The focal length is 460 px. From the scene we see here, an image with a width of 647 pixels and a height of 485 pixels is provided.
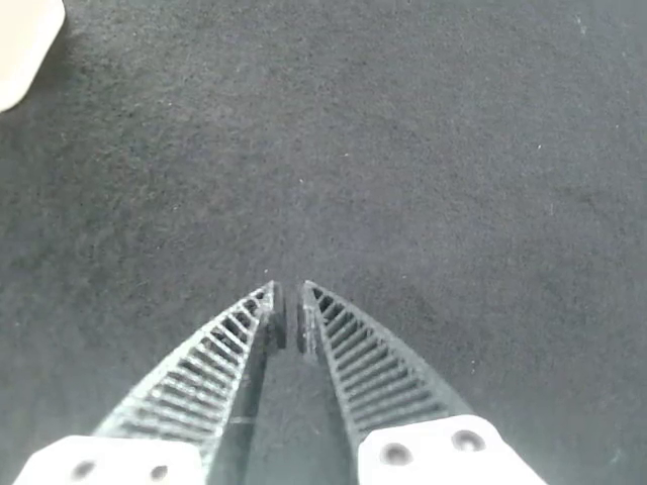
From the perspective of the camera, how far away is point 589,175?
0.22m

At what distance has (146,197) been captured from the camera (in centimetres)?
18.4

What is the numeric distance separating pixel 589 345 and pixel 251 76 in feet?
0.61

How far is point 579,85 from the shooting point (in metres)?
0.24

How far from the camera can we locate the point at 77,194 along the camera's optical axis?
0.592 feet

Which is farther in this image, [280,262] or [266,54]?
[266,54]

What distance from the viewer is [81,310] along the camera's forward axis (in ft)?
0.55

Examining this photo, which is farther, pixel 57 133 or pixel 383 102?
pixel 383 102

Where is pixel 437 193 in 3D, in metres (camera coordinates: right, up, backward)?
(0.053, 0.019, -0.204)

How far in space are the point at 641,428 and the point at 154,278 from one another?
7.83 inches

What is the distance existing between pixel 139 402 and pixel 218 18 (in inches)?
7.41

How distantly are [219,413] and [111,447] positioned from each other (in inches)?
0.77

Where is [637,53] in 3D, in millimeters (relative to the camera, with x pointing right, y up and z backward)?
(177, 101, -254)

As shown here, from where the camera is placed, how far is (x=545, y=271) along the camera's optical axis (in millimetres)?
199

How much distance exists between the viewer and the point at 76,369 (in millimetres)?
159

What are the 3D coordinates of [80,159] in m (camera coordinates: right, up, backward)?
(-0.096, 0.031, -0.186)

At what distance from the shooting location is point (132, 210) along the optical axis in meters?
0.18

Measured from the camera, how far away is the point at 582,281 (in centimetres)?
20.0

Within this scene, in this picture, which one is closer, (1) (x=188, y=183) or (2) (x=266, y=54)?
(1) (x=188, y=183)

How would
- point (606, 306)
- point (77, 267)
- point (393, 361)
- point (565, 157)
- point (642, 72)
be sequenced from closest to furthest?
1. point (393, 361)
2. point (77, 267)
3. point (606, 306)
4. point (565, 157)
5. point (642, 72)

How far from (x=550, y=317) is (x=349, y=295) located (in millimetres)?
85

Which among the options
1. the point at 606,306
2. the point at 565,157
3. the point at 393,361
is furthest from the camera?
the point at 565,157
